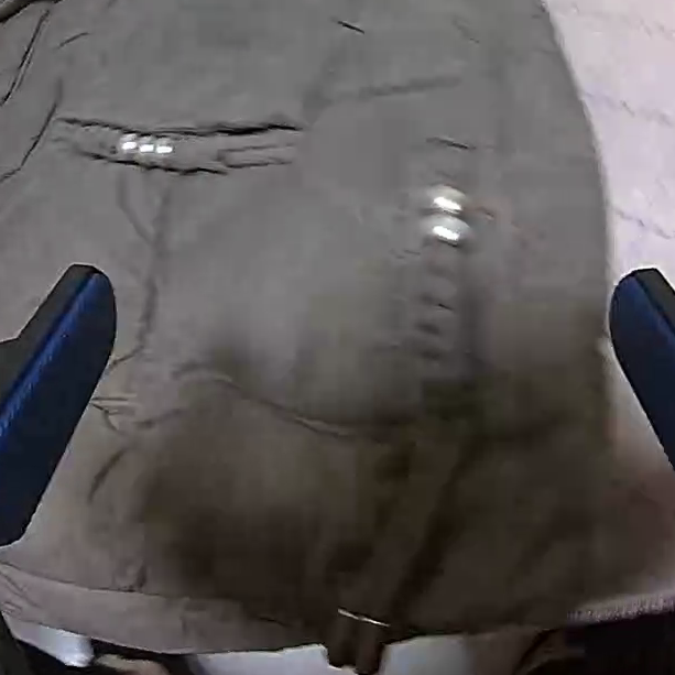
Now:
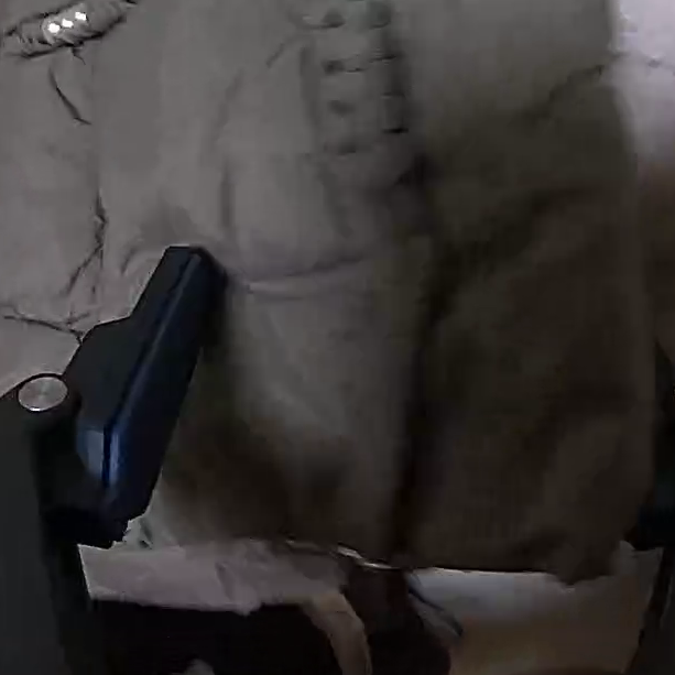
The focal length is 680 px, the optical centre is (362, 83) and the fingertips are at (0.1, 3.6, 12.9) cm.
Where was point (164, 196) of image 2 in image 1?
[234, 338]
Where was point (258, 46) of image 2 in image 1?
[354, 256]
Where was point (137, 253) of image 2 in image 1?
[193, 369]
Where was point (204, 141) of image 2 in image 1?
[287, 308]
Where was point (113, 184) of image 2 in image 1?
[175, 307]
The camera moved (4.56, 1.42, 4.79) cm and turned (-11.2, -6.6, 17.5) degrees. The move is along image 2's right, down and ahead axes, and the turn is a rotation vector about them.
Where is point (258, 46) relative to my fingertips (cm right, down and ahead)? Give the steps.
In image 1: (354, 256)
Lens distortion: small
With the camera's turn undone = (354, 256) rotated by (11.2, 6.6, -17.5) degrees = (462, 105)
Parallax in x = 462 - 258 = 204 px
Pixels from centre = 462 - 362 = 100 px
Depth = (focal length * move right - pixels from centre * move ahead) / parallax = (680 * 4.56 - 100 * 4.79) / 204 = (3100.8 - 479) / 204 = 2621.8 / 204 = 12.9 cm
Right of the camera = (x - centre x) * depth / focal length = (258 - 362) * 12.9 / 680 = -2.0 cm
Down from the camera = (y - centre y) * depth / focal length = (46 - 83) * 12.9 / 680 = -0.7 cm
From the fingertips = (right, down, depth) - fingertips = (-2.0, -0.7, 12.9) - (0.1, 3.6, 12.9) = (-2.1, -4.3, 0.0) cm
Between the fingers? no
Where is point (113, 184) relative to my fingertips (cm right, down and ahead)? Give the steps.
In image 1: (175, 307)
Lens distortion: large, but it has little effect on this depth
With the camera's turn undone = (175, 307) rotated by (11.2, 6.6, -17.5) degrees = (314, 197)
Parallax in x = 314 - 113 = 201 px
Pixels from centre = 314 - 362 = -48 px
Depth = (focal length * move right - pixels from centre * move ahead) / parallax = (680 * 4.56 - (-48) * 4.79) / 201 = (3100.8 - (-229.92)) / 201 = 3330.72 / 201 = 16.6 cm
Right of the camera ~ -6.4 cm
Down from the camera ~ 2.6 cm
From the fingertips = (right, down, depth) - fingertips = (-6.4, 2.6, 16.6) - (0.1, 3.6, 12.9) = (-6.5, -1.0, 3.7) cm
Between the fingers? no
